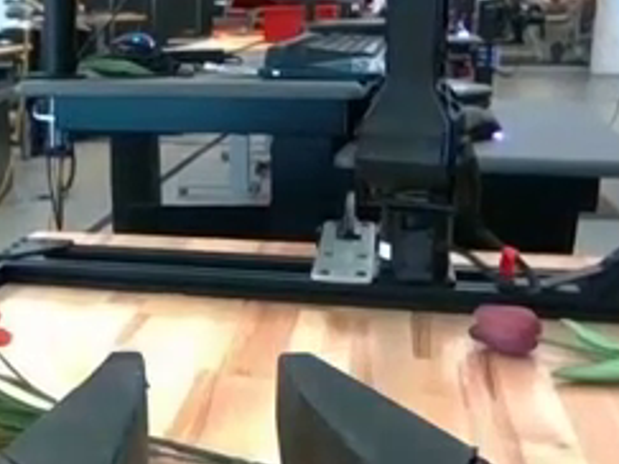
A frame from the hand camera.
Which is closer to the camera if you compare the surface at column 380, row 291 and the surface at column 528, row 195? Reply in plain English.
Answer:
The closer one is the surface at column 380, row 291.
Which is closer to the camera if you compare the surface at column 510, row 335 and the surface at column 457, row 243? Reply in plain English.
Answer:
The closer one is the surface at column 510, row 335.
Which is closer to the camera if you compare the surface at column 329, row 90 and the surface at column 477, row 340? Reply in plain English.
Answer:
The closer one is the surface at column 477, row 340.
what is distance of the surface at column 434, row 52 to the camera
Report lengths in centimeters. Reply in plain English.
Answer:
Roughly 63.5cm.
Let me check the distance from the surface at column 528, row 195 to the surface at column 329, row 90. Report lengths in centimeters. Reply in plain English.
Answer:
~25.6cm
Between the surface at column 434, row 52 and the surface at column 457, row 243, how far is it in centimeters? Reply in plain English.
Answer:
About 18.6cm.
